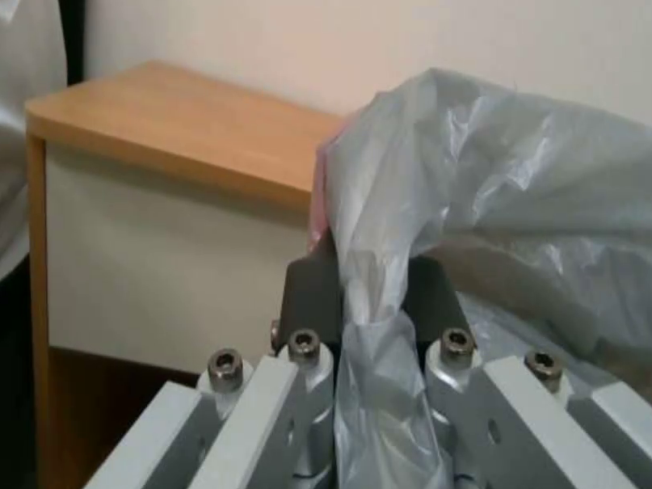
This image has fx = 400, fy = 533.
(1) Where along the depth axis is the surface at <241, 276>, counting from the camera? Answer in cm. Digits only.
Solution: 33.7
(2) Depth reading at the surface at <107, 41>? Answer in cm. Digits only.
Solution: 57.1
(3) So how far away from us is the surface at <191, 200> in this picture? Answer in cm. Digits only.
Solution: 30.9
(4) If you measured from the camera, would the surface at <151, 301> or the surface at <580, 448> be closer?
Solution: surface at <580, 448>
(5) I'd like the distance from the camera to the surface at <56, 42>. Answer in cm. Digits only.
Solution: 48.0
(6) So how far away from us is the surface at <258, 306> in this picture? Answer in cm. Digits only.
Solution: 34.8
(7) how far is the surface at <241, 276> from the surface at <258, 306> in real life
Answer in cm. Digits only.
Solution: 2.6
